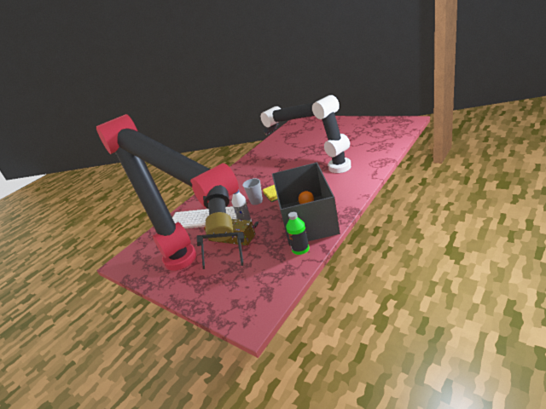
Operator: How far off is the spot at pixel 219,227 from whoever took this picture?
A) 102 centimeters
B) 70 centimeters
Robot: A
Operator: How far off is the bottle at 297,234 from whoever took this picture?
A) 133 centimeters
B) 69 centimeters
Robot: A
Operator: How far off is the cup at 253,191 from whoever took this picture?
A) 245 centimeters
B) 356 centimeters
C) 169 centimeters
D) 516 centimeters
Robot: C
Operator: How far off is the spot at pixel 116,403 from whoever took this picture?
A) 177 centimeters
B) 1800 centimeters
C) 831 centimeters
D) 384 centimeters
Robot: A
